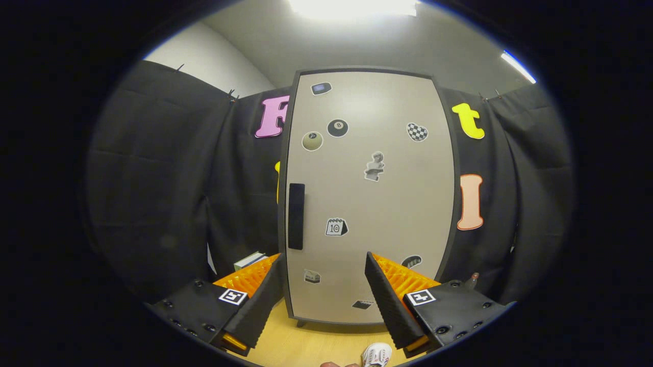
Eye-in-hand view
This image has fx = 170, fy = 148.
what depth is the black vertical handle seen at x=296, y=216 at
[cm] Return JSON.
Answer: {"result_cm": 30.9}
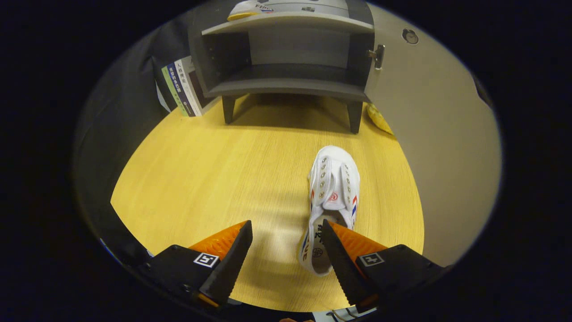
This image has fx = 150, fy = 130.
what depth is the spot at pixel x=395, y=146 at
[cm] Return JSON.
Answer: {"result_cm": 29.5}
